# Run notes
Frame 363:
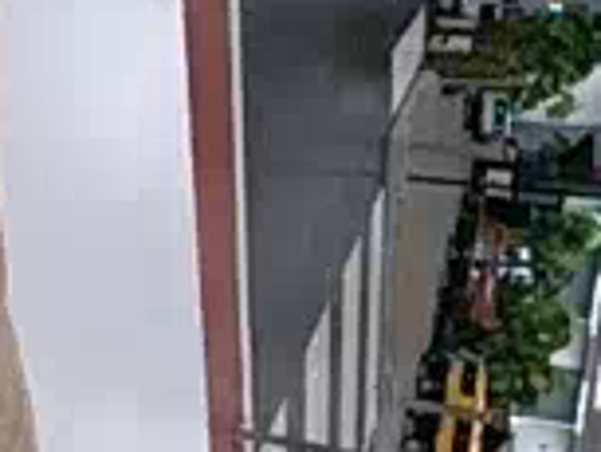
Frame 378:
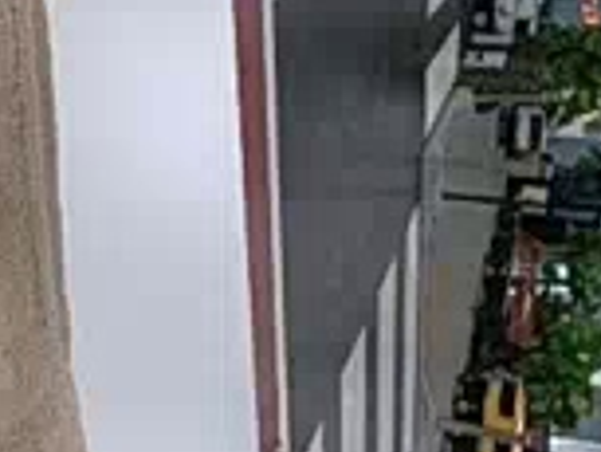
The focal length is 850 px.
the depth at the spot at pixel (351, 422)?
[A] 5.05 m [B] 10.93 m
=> A
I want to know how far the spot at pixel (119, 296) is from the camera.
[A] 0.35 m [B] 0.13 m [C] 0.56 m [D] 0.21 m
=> A
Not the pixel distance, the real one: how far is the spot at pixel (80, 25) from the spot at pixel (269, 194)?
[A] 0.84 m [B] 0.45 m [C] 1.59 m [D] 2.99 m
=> D
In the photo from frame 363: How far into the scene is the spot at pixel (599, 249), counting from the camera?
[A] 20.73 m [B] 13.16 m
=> B
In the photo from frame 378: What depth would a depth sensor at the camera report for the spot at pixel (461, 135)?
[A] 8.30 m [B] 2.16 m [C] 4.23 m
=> A
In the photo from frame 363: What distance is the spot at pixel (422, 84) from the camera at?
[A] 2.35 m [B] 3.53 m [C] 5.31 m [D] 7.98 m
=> D
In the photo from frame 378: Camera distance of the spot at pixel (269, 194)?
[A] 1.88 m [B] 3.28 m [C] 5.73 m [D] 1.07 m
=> B
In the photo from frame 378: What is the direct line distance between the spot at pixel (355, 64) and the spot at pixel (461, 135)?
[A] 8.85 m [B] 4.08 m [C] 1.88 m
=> B
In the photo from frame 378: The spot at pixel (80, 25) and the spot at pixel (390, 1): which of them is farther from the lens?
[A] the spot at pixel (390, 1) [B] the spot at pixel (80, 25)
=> A
